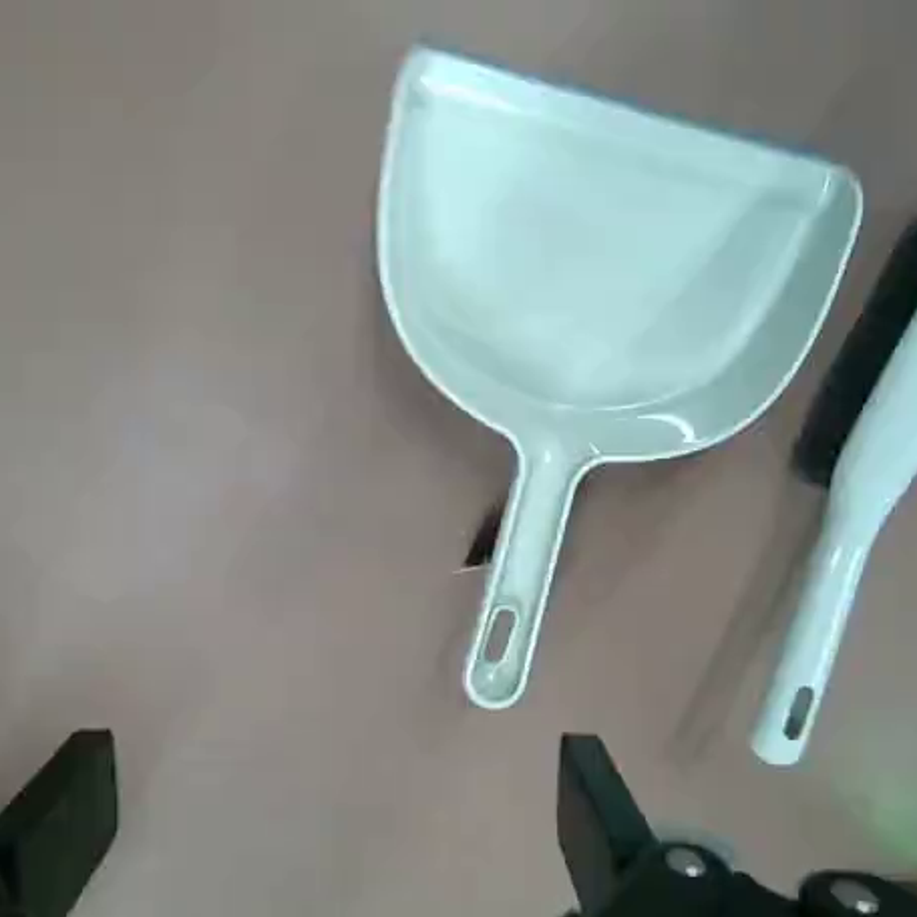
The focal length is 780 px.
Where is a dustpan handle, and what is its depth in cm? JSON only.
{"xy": [547, 481], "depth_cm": 38.4}
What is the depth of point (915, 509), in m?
0.434
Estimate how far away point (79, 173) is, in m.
0.398
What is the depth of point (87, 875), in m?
0.126
